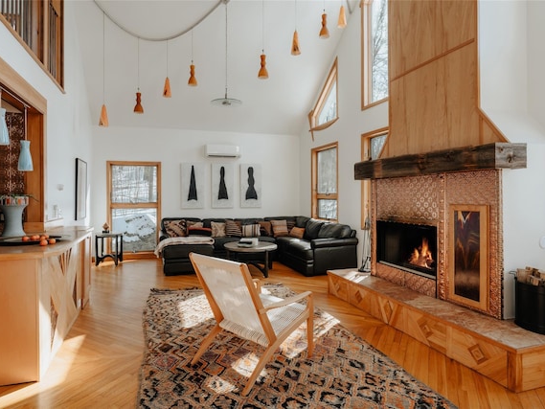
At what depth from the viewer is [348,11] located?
613 centimetres

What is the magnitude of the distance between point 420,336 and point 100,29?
245 inches

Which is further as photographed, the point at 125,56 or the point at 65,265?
the point at 125,56

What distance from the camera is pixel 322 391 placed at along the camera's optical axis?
2.39m

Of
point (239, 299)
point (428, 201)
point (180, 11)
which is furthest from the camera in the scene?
point (180, 11)

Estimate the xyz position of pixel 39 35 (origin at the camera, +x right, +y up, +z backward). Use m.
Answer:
(-2.63, 1.90, -3.98)

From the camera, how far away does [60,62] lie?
469 cm

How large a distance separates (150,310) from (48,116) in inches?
101

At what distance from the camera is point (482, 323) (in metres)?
2.87

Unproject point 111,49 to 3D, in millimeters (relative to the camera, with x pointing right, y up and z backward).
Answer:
(-2728, 2629, -6006)

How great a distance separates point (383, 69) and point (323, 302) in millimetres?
3612

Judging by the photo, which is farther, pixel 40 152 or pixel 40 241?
pixel 40 152

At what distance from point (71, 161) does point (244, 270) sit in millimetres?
4234

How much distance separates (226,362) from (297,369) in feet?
1.83

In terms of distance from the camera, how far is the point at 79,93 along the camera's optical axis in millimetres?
5961

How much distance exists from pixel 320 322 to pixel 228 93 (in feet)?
16.8

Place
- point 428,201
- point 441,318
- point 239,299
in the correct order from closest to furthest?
point 239,299 < point 441,318 < point 428,201

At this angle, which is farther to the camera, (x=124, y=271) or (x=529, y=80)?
(x=124, y=271)

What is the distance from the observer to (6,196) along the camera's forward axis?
10.8 feet

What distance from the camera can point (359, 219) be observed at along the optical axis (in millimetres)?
5929

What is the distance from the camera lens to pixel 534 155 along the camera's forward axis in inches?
118

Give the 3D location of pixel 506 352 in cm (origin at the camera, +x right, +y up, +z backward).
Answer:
(158, -100, -246)

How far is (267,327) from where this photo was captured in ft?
7.88
